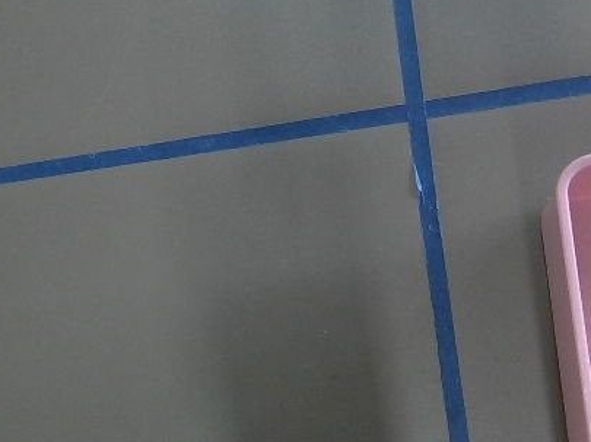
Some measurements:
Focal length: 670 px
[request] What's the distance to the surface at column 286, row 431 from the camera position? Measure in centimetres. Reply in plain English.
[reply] The surface at column 286, row 431 sits 37.7 centimetres from the camera.
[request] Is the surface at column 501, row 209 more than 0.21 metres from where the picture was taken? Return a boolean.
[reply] true
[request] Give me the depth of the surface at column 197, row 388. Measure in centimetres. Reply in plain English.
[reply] The estimated depth of the surface at column 197, row 388 from the camera is 38.8 centimetres.
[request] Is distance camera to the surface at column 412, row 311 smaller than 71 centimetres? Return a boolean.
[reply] true
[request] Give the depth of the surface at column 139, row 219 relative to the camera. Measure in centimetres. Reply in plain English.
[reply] The range from the camera to the surface at column 139, row 219 is 40.0 centimetres.
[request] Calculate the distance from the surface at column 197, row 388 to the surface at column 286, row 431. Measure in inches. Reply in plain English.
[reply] The vector from the surface at column 197, row 388 to the surface at column 286, row 431 has a length of 2.2 inches.
